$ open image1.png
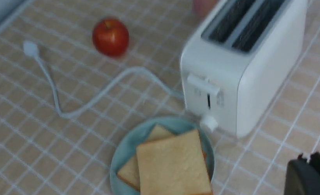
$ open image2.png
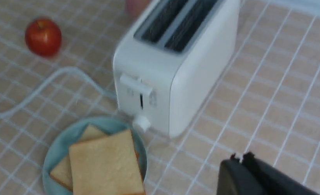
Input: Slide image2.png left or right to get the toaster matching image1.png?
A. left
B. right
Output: B. right
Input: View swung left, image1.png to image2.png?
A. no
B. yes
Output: A. no
